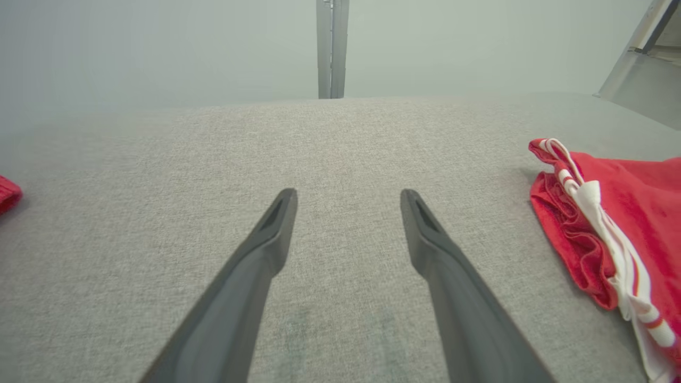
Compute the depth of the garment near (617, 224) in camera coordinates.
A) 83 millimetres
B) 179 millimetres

B

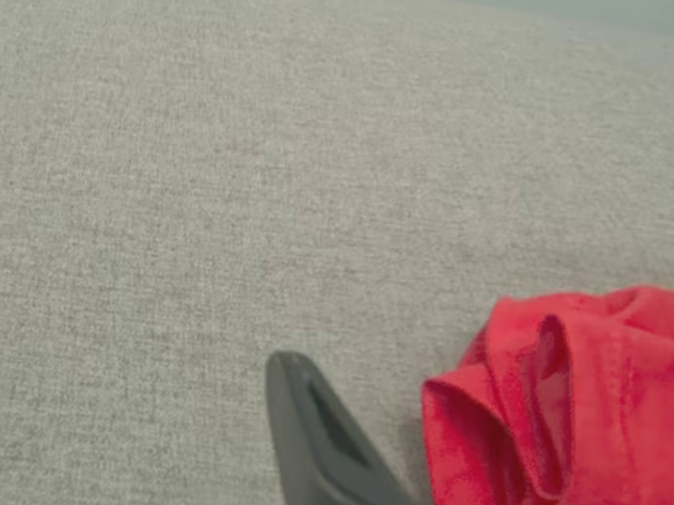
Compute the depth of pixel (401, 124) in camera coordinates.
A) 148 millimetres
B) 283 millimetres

B

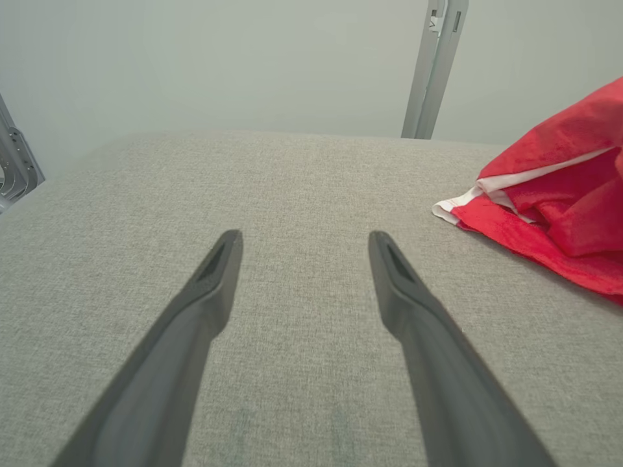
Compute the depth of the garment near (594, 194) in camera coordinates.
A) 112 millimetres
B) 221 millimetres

B

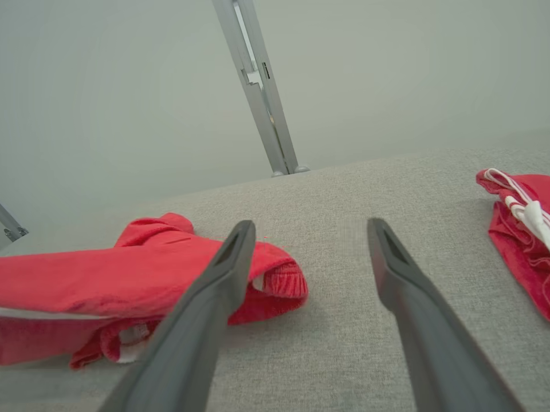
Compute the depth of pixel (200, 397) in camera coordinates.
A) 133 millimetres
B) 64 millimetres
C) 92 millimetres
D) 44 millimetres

B

